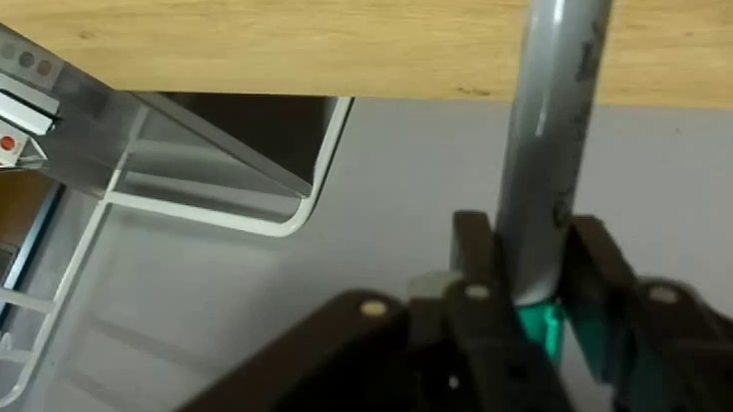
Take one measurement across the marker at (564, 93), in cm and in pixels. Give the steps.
Real size ≈ 1.4 cm
Edges: (517, 85), (592, 99)
Size in the image = sqrt((592 - 517)^2 + (99 - 85)^2) = 76 px
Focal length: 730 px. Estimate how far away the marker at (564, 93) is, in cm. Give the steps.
Distance = focal length * real size / size in the image = 730 * 1.4 / 76 = 13.4 cm
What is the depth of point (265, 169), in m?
1.041
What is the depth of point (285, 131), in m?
1.077
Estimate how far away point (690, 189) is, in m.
0.792
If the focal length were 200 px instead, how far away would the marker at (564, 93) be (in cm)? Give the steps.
Distance = focal length * real size / size in the image = 200 * 1.4 / 76 = 3.7 cm
